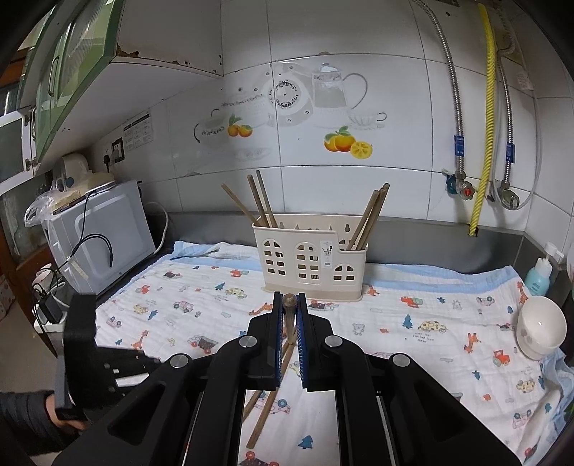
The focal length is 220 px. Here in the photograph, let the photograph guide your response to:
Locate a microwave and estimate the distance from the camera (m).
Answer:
(100, 237), 0.419 m

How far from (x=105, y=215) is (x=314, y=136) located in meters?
0.552

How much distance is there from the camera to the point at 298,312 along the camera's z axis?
0.107 metres

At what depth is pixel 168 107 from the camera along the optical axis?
0.469 meters

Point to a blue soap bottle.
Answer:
[538,276]

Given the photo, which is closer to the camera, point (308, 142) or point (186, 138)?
point (308, 142)

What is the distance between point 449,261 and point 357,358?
49.2 centimetres

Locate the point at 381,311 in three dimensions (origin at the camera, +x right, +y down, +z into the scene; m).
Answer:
(0.166, 0.118, 0.349)

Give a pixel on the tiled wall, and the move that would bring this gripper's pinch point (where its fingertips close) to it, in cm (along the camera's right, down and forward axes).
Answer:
(445,206), offset (34.6, -11.9, 25.6)

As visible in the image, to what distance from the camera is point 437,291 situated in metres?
0.367

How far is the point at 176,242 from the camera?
61.7 cm

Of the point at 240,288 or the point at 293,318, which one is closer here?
the point at 293,318

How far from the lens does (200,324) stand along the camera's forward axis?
0.358 meters

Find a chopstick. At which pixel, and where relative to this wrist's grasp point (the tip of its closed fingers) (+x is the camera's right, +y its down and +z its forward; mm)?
[289,305], offset (0, -3, -13)

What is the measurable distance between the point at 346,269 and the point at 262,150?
12.38 inches

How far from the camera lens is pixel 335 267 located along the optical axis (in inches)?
14.10

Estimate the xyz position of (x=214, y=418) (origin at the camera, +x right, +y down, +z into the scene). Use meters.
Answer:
(-0.019, 0.046, 0.043)

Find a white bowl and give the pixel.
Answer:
(540, 328)

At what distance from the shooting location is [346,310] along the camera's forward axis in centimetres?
36.2

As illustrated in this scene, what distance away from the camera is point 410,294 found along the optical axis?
373 millimetres

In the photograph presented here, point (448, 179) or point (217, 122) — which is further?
point (217, 122)

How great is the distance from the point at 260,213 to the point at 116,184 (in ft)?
1.526
